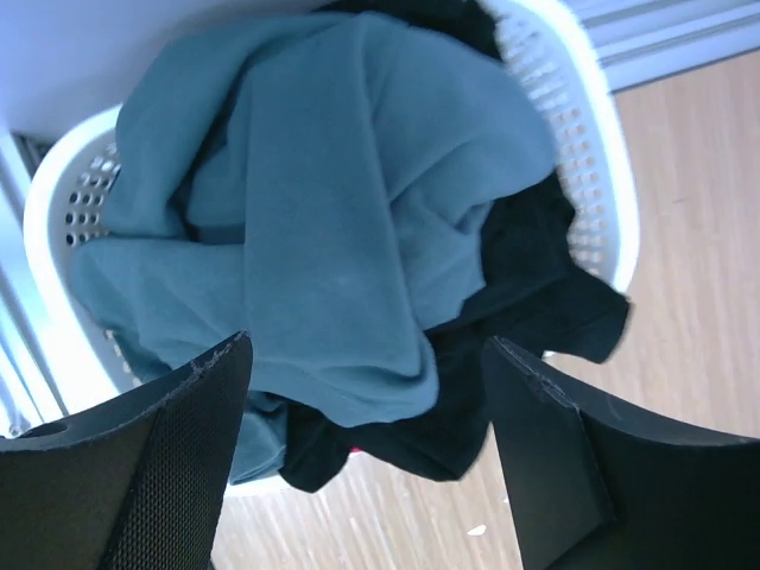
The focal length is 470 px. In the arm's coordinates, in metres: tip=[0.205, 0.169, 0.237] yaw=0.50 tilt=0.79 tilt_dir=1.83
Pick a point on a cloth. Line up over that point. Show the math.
Cloth: pixel (289, 207)
Going straight down, the gripper lands at: (343, 317)
Error right in the picture ≈ -0.022 m
Error up in the picture ≈ 0.046 m
Picture right, in the arm's axes = (cos(yaw), sin(yaw)) = (cos(0.50), sin(0.50)) = (0.878, 0.479)
Picture up, in the arm's axes = (-sin(yaw), cos(yaw)) = (-0.479, 0.878)
Move = error right × picture right + error up × picture up = -0.022 × (0.878, 0.479) + 0.046 × (-0.479, 0.878) = (-0.041, 0.030) m
Goal = tip + move = (0.205, 0.169) + (-0.041, 0.030) = (0.164, 0.199) m
Length of the move = √((-0.041)² + 0.030²) = 0.051 m
Lined up to begin with (within 0.02 m)? 0.051 ≥ 0.02, so no
